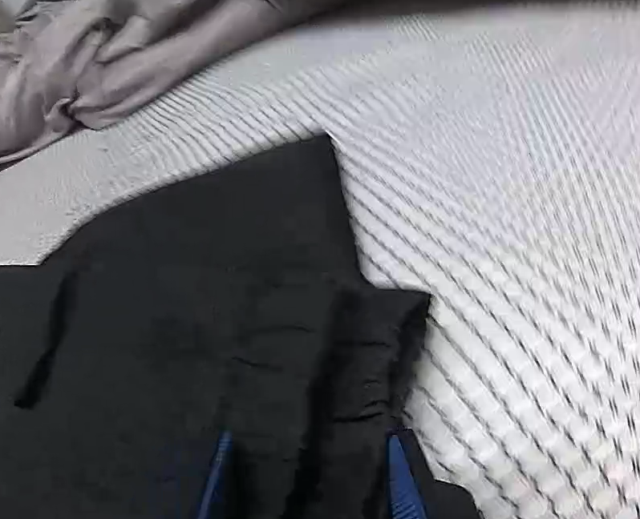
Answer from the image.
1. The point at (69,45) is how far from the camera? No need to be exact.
About 62 cm.
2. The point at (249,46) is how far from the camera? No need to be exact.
About 60 cm.
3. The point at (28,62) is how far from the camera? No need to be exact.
About 66 cm.
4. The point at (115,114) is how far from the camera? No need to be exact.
About 62 cm.
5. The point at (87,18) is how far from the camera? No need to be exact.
About 61 cm.
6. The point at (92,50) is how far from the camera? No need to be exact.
About 62 cm.
